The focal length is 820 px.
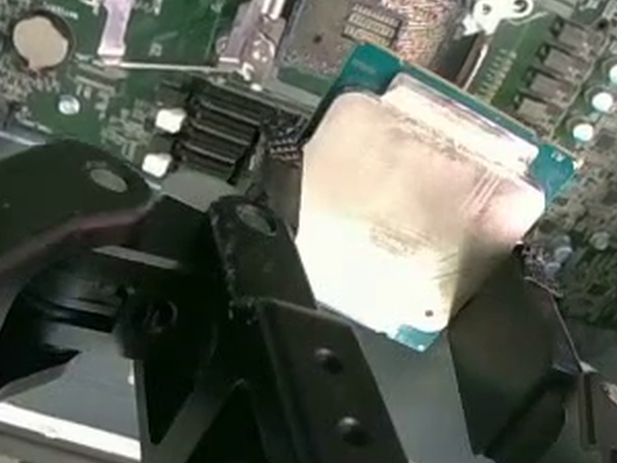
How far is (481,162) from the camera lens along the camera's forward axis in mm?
138

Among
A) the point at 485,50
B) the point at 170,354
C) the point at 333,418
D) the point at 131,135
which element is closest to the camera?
the point at 333,418

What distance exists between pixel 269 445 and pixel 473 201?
0.251ft

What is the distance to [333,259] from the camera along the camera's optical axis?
0.498 feet

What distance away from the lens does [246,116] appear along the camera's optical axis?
32.8 cm

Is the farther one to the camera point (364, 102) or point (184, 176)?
point (184, 176)

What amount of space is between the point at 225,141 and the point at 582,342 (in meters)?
0.179

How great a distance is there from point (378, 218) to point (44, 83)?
22.2cm

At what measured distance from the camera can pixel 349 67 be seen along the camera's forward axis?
13.5 cm

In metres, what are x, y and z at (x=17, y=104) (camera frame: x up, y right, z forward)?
(0.050, -0.115, 0.332)

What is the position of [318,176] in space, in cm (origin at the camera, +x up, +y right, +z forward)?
(0.9, 0.2, 14.2)

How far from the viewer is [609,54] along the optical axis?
30.8cm

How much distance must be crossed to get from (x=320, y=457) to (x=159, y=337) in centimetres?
4.2

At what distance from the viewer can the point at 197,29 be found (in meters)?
0.312

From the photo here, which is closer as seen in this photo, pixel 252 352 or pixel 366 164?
pixel 252 352

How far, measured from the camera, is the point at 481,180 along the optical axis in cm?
14.0

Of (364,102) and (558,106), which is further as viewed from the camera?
(558,106)

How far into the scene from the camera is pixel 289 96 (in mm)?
322

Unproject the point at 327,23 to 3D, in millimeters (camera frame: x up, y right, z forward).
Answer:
(76, 7, 304)

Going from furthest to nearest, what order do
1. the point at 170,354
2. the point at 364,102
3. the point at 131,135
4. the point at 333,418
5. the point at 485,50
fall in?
the point at 131,135 → the point at 485,50 → the point at 364,102 → the point at 170,354 → the point at 333,418

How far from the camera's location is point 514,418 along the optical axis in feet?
0.412

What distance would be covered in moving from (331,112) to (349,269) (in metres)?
0.032

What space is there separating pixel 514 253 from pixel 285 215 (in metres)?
0.047
